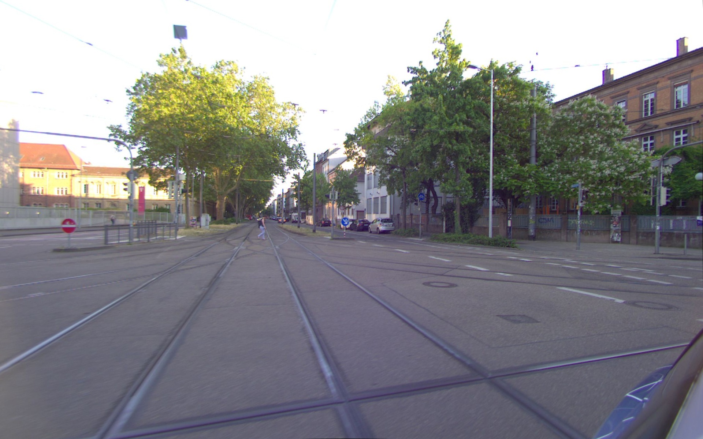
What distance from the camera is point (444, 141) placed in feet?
72.8

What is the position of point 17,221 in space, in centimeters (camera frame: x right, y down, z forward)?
(-3412, 58, 3767)

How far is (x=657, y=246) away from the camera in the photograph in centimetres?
1978

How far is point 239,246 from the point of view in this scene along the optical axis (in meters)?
18.5

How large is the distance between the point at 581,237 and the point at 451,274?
18.4 metres

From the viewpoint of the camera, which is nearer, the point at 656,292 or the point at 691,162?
the point at 656,292

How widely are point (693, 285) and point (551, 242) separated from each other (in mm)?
14184

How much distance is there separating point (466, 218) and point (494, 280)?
858 inches

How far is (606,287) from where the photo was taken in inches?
315

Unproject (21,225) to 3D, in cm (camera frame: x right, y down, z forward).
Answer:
(-3412, 104, 3811)

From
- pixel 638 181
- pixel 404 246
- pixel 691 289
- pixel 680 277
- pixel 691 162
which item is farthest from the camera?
pixel 691 162

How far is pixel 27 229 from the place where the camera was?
3317cm

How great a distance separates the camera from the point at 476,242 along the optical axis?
21467 millimetres

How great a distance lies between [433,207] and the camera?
40.1 m

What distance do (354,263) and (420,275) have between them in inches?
116

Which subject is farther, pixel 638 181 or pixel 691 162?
pixel 691 162

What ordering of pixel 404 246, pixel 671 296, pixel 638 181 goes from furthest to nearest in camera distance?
pixel 638 181
pixel 404 246
pixel 671 296

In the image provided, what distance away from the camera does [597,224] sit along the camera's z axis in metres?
23.0

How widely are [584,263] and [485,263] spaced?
337 centimetres

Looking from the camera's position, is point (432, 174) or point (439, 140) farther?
point (432, 174)

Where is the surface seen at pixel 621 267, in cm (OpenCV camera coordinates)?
(866, 157, 1144)

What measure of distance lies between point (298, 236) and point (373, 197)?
88.5 feet

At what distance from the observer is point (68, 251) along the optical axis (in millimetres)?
14084
